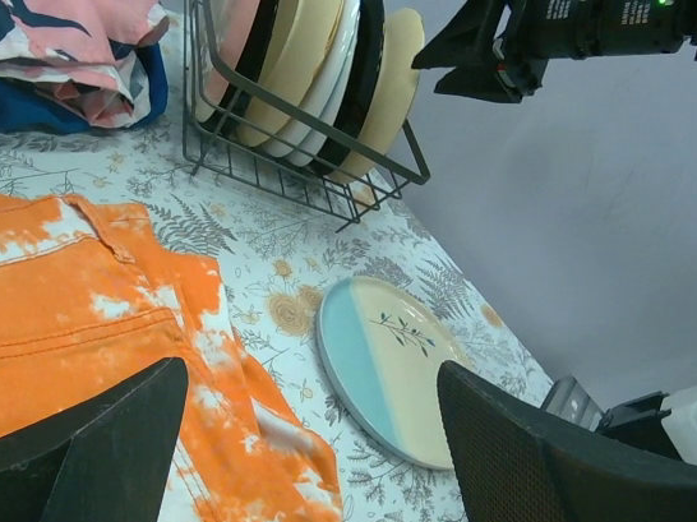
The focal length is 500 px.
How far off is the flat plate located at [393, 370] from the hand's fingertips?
The gap is 0.332 m.

